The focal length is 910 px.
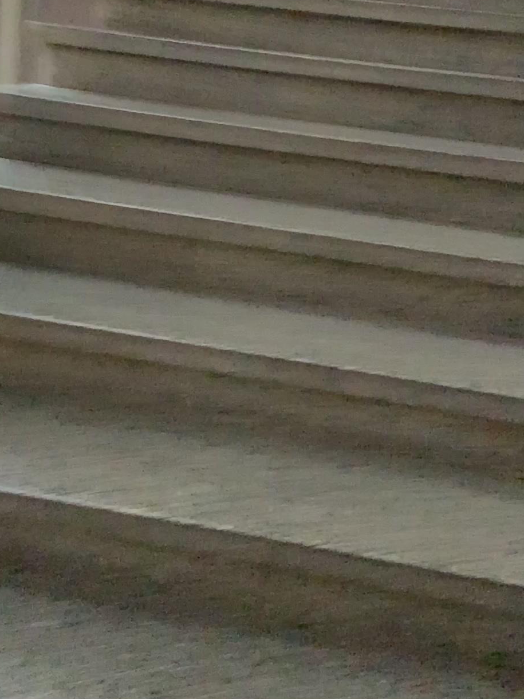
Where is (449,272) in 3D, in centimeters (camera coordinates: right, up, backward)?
(37, 15, -176)

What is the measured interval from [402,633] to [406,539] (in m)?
0.14

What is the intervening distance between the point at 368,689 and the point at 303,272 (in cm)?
83

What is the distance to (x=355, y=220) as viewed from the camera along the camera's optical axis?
1.82 meters

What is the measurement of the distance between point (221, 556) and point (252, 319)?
507 mm

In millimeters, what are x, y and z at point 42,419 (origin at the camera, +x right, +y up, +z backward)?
(-374, -117, -1567)

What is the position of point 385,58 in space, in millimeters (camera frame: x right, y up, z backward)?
(329, 776, -2374)

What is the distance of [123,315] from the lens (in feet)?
5.40

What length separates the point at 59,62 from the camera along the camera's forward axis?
2421mm

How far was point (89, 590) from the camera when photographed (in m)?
1.38

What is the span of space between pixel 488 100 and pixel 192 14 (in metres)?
0.91

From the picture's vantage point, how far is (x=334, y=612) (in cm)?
135

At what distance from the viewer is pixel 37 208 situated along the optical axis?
186 cm

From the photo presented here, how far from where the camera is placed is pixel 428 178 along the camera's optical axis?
2.00 meters

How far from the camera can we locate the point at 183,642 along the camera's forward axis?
1296 mm

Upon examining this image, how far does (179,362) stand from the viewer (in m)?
1.57

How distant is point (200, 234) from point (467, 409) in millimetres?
644

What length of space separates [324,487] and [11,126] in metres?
1.26
